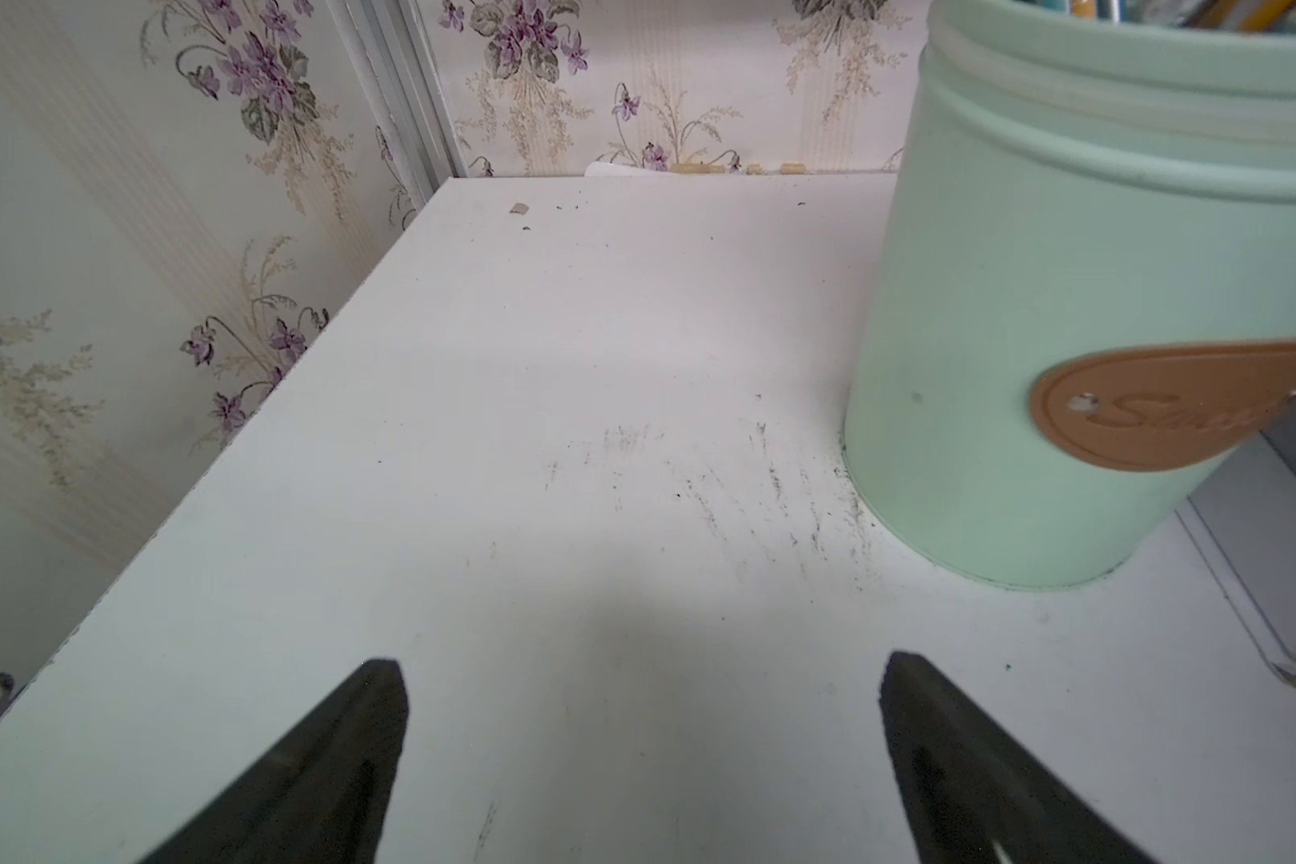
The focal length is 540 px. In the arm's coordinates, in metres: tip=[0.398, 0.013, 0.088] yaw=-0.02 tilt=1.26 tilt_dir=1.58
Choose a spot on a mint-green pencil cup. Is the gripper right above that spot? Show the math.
Mint-green pencil cup: at (1153, 188)
Where the gripper would land: (673, 788)
Offset right in the picture ~ 0.095 m
Offset up in the picture ~ 0.057 m
Picture right, in the arm's axes = (cos(yaw), sin(yaw)) = (cos(-0.02), sin(-0.02)) = (1.000, -0.020)
Picture up, in the arm's axes = (-sin(yaw), cos(yaw)) = (0.020, 1.000)
Move = offset right * picture right + offset up * picture up = 0.095 * (1.000, -0.020) + 0.057 * (0.020, 1.000) = (0.096, 0.055) m
Goal = tip + move = (0.398, 0.013) + (0.096, 0.055) = (0.494, 0.068) m
Length of the move = sqrt(0.096**2 + 0.055**2) = 0.111 m
Lined up (within 0.02 m)? 0.111 >= 0.02, so no
